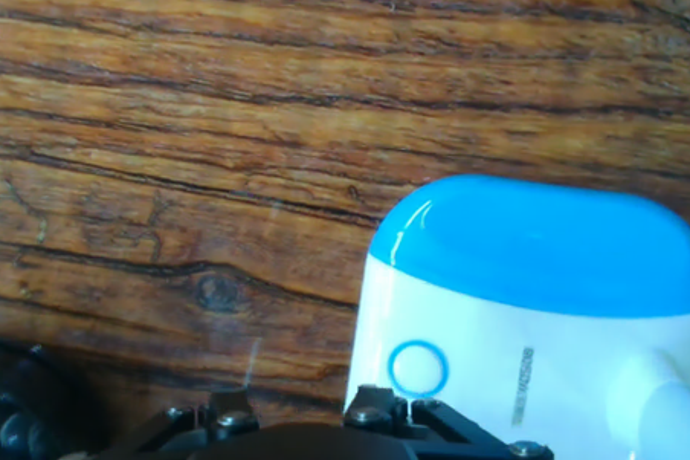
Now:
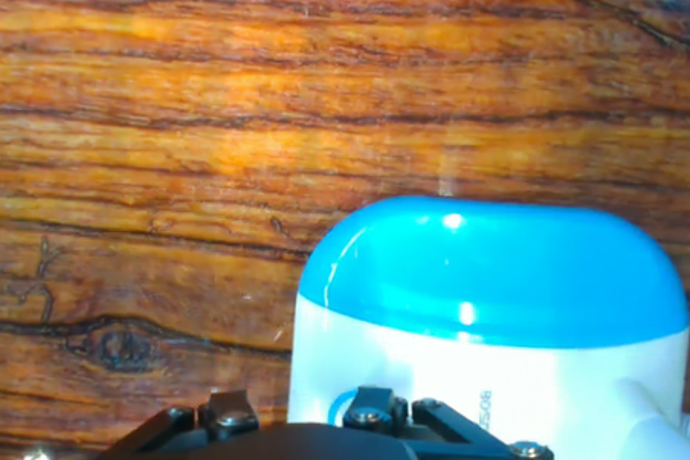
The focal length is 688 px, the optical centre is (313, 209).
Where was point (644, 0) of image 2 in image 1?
out of view
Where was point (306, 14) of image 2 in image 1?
[392, 8]
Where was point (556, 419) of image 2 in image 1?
[586, 379]
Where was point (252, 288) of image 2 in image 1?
[328, 246]
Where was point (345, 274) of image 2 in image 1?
[411, 239]
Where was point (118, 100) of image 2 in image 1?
[226, 76]
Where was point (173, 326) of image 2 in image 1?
[259, 275]
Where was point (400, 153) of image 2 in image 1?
[467, 136]
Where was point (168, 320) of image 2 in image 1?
[256, 268]
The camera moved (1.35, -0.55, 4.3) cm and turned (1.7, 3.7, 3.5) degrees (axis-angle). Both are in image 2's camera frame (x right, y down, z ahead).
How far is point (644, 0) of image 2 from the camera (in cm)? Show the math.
In image 1: out of view, so can't triangulate
Estimated depth: about 28.0 cm
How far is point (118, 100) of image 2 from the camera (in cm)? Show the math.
In image 1: (226, 76)
Lens distortion: small
Without the rotation = (226, 76) rotated by (-1.7, -3.7, -3.5) degrees = (174, 103)
Disparity in x = 174 - 118 = 56 px
Pixels from centre = 174 - 313 = -139 px
Depth = (focal length * move right - pixels from centre * move ahead) / disparity = (688 * 1.35 - (-139) * 4.3) / 56 = (928.8 - (-597.7)) / 56 = 1526.5 / 56 = 27.3 cm
